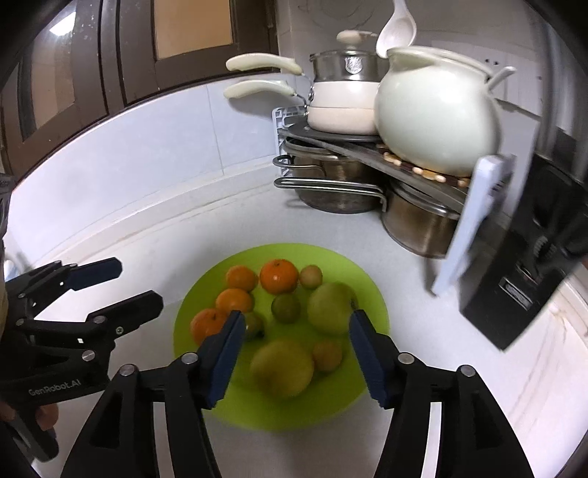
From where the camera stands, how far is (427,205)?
0.762ft

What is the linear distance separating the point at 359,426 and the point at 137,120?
0.54 meters

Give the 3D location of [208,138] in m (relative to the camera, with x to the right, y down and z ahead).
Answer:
(-0.174, -0.226, 0.382)

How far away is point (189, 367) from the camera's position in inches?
2.72

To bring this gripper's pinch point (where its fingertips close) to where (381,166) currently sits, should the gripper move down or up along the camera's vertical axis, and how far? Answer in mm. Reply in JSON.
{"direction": "up", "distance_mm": 132}

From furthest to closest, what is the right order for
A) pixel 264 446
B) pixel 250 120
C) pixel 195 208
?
pixel 195 208, pixel 250 120, pixel 264 446

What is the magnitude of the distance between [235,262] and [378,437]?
25.0 centimetres

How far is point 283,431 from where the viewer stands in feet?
0.48

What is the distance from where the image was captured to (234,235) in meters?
0.35

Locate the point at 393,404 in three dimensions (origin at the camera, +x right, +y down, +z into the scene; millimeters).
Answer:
(35, 55, 63)

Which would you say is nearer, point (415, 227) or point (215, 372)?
point (215, 372)

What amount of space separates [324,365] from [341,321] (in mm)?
41

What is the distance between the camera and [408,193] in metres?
0.25

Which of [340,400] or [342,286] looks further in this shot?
[342,286]

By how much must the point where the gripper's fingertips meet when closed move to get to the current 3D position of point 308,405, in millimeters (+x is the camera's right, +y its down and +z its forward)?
(8, 85, 22)

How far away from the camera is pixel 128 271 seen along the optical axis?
0.31 meters

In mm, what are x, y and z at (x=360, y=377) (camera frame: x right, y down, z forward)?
(53, 104, 163)

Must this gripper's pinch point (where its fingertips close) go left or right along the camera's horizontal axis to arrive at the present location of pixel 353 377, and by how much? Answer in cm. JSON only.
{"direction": "right", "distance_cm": 4.6}

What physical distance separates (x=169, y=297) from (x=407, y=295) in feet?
0.98

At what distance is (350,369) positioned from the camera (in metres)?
0.17

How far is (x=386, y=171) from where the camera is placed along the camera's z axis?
22.1 centimetres

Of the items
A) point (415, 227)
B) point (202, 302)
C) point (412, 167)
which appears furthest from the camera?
point (415, 227)

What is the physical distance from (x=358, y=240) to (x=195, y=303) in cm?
23.6

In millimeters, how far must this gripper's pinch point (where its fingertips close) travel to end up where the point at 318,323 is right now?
68

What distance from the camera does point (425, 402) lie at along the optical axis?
5.1 cm

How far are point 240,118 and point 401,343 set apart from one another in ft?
1.51
